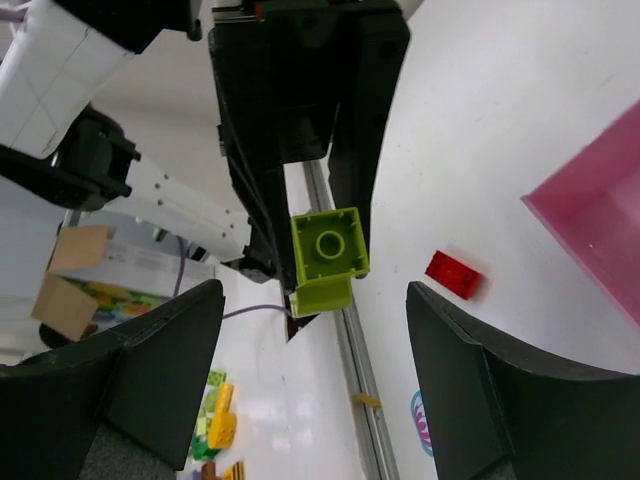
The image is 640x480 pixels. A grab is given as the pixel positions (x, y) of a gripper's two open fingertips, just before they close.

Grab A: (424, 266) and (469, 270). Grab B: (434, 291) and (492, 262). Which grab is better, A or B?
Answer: B

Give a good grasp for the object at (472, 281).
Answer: [[446, 296], [469, 255]]

